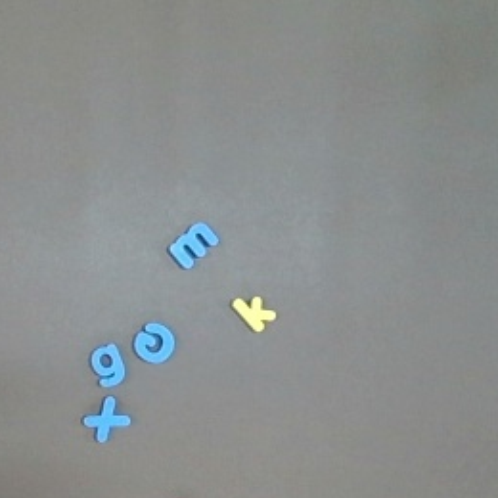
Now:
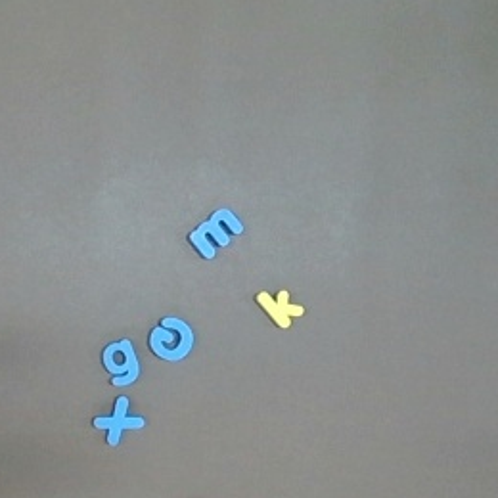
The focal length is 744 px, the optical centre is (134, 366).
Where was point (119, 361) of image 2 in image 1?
[106, 363]
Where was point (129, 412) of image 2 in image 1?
[116, 411]
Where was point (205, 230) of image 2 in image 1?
[184, 243]
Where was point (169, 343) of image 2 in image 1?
[152, 347]
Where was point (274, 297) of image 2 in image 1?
[249, 303]
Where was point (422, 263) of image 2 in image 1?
[385, 270]
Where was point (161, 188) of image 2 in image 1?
[143, 205]
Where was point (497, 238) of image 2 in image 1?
[454, 246]
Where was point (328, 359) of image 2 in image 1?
[300, 360]
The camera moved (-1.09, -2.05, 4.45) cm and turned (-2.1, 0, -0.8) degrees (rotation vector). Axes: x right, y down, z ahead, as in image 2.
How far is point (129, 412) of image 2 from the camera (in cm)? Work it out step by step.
Match in image 1: (116, 411)
Lens distortion: small
Without the rotation = (116, 411) rotated by (2.1, 0, 0.8) degrees = (116, 383)
Shift in y = 383 - 412 = -29 px
Pixels from centre = 383 - 366 = 17 px
Depth = (focal length × move down - pixels from centre × move ahead) / shift = (744 × (-2.05) - 17 × 4.45) / (-29) = (-1525.2 - 75.65) / (-29) = -1600.85 / (-29) = 55.2 cm
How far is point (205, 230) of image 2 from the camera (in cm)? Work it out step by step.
Match in image 1: (184, 243)
Lens distortion: small
Without the rotation = (184, 243) rotated by (2.1, 0, 0.8) degrees = (186, 216)
Shift in x = 186 - 205 = -19 px
Pixels from centre = 186 - 134 = 52 px
Depth = (focal length × move right - pixels from centre × move ahead) / shift = (744 × (-1.09) - 52 × 4.45) / (-19) = (-810.96 - 231.4) / (-19) = -1042.36 / (-19) = 54.9 cm
